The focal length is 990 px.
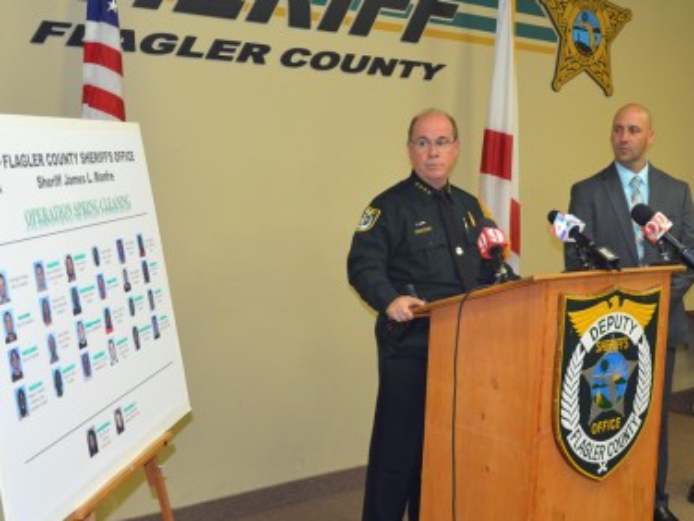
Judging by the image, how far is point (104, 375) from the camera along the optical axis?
8.36ft

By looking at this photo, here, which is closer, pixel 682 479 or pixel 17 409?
pixel 17 409

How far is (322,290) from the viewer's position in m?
4.42

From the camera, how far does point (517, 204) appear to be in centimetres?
461

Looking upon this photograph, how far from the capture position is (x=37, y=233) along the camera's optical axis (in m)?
2.28

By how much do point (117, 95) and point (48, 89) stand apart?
292 millimetres

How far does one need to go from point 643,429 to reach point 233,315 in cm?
180

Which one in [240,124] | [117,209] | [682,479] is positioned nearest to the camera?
[117,209]

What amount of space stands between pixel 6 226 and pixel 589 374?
1.60 m

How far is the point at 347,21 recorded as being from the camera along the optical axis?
4327 millimetres

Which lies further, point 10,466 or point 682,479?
point 682,479

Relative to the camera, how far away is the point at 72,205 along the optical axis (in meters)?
2.47

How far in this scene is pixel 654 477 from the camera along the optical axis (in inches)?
122

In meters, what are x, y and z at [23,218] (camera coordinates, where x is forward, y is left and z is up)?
(2.23, 0.71, 0.09)

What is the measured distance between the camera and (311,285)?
4.38 m

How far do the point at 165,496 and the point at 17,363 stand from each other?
852 millimetres

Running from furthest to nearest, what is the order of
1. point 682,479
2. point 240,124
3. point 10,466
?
1. point 682,479
2. point 240,124
3. point 10,466

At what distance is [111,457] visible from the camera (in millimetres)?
2561

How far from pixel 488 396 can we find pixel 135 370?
99cm

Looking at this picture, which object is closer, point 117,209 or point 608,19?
point 117,209

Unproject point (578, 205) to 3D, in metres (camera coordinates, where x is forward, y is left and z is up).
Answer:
(4.00, -0.95, 0.22)

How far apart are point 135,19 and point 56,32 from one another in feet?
1.01

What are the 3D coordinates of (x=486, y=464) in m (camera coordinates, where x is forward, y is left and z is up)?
(2.84, -0.40, -0.59)
